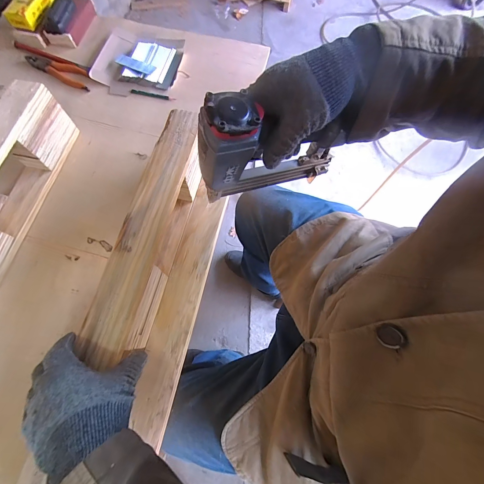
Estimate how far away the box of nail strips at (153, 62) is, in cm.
62.1
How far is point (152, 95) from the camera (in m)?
0.61
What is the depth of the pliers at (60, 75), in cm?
62.3
